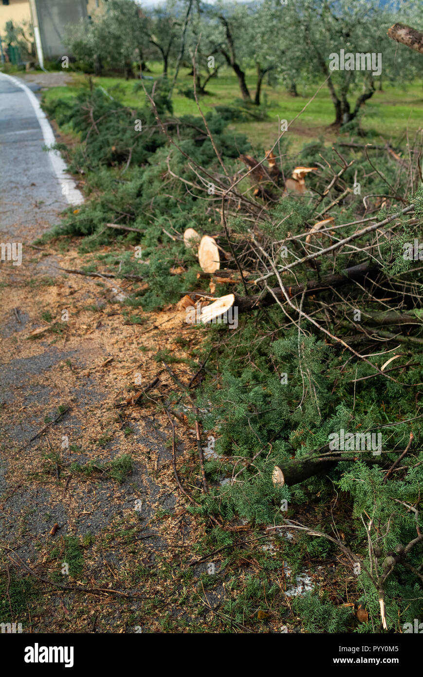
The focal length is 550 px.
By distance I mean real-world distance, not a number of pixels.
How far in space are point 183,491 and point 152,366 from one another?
1.64 meters

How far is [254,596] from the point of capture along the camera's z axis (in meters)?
2.94

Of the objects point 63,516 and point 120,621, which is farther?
point 63,516

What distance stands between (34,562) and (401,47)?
17.8 meters

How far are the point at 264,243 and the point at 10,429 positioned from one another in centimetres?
293

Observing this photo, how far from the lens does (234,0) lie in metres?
21.4

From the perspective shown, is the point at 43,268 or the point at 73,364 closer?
the point at 73,364

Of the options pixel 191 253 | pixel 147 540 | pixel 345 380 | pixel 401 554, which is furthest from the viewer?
pixel 191 253

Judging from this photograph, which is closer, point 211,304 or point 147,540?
point 147,540

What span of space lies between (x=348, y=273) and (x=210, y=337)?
1.40 meters

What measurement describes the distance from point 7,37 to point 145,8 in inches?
882

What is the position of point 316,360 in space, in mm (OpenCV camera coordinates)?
(770, 159, 4055)

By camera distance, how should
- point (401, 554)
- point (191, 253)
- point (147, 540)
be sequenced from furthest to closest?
point (191, 253) → point (147, 540) → point (401, 554)

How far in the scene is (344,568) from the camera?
312 centimetres

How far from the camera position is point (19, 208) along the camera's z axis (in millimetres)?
9141

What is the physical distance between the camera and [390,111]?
802 inches

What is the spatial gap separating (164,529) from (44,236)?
217 inches

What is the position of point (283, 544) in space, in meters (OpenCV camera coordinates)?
(0.42, 1.21, 3.25)

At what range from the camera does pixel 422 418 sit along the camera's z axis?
3.99 metres

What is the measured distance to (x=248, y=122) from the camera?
56.7 feet

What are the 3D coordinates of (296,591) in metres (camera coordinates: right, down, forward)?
(0.46, 1.36, 2.99)

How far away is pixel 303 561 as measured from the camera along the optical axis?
10.3 feet
